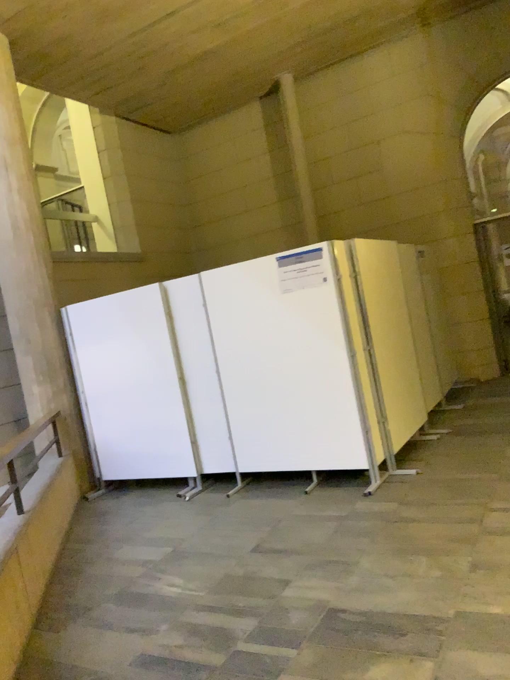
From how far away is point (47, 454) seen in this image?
4492 mm

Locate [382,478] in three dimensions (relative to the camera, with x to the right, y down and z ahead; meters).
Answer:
(1.01, 1.15, 4.47)

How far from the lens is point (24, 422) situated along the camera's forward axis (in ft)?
13.8

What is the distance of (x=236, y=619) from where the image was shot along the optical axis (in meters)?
2.82

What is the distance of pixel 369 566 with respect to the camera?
311 cm

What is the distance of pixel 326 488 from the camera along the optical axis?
4496mm

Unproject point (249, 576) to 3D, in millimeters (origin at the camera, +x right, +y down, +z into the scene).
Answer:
(-23, 1394, 3244)

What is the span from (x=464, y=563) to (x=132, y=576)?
1972mm

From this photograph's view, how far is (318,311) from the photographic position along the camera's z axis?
14.6 feet

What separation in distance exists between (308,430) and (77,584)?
2.03m

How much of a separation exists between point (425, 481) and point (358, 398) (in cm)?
78

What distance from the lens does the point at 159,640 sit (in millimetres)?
2764

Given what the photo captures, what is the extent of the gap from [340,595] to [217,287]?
8.99 ft

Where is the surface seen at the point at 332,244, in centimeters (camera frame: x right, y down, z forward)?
(62, -70, 451)

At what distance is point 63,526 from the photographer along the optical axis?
447 centimetres

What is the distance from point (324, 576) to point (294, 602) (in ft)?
0.94

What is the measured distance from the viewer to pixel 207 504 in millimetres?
4652

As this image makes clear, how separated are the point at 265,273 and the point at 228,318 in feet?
1.71
